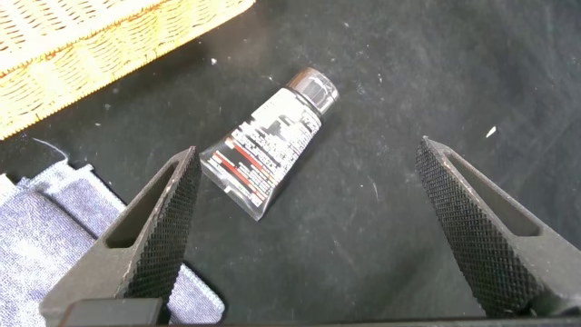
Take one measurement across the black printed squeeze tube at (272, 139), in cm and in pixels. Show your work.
Actual span: about 13.1 cm
Edges: (225, 192), (328, 79)
Span in the image = sqrt((328 - 225)^2 + (192 - 79)^2) = 153 px
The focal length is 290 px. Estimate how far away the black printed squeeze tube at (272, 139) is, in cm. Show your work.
Distance = focal length * actual span / span in the image = 290 * 13.1 / 153 = 24.8 cm
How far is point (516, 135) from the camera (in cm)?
34.2
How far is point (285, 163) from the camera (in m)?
0.246
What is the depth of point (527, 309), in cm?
6.8
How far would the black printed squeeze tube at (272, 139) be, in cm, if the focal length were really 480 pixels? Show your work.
Distance = focal length * actual span / span in the image = 480 * 13.1 / 153 = 41.1 cm
